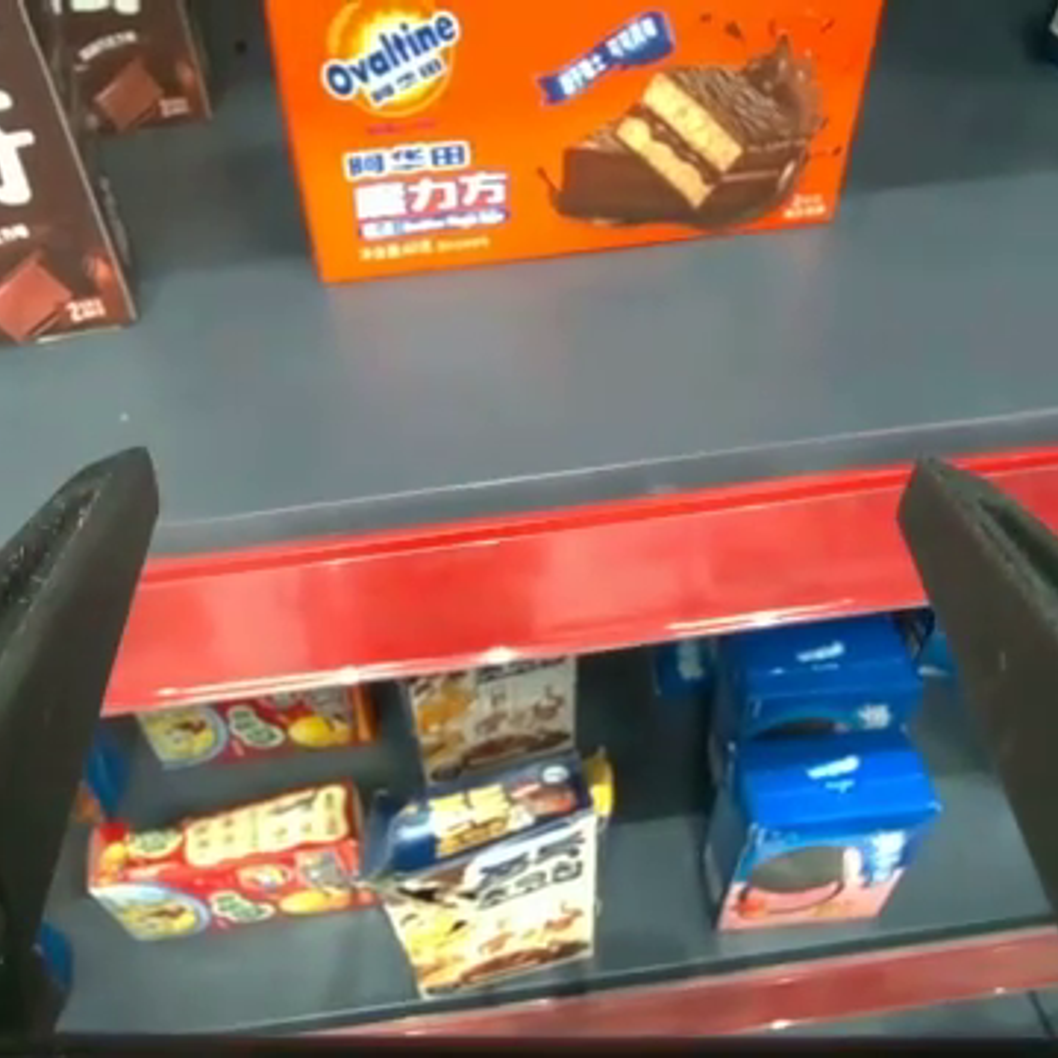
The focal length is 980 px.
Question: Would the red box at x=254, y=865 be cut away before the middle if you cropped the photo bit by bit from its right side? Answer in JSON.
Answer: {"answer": "no"}

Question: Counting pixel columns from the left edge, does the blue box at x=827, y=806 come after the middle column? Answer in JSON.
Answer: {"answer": "yes"}

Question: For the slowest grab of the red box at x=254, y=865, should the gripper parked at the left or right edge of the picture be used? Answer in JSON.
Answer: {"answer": "right"}

